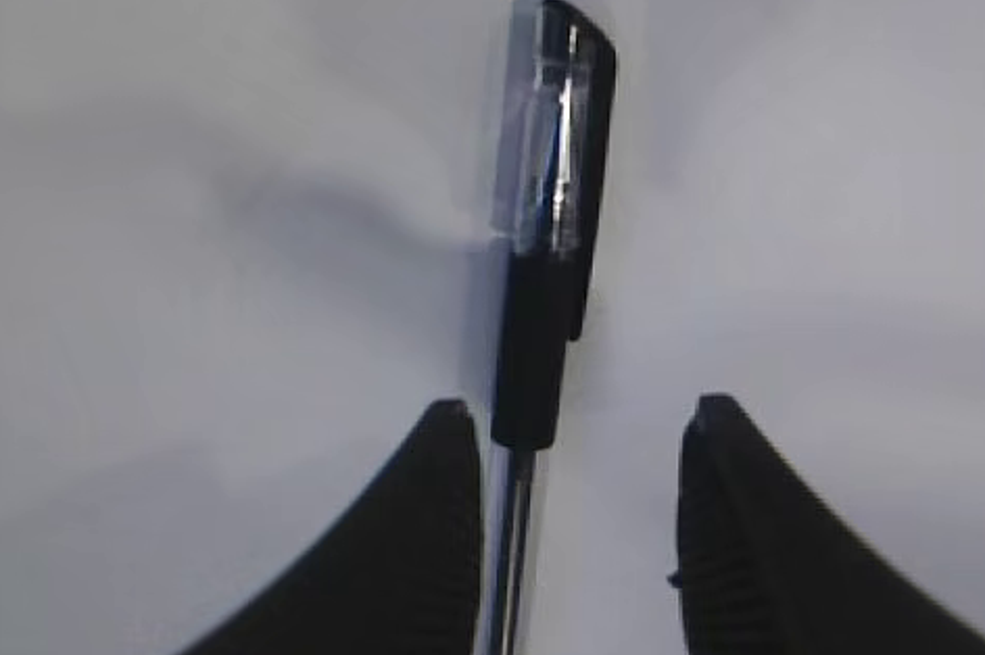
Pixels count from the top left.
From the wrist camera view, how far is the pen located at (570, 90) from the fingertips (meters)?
0.053 meters
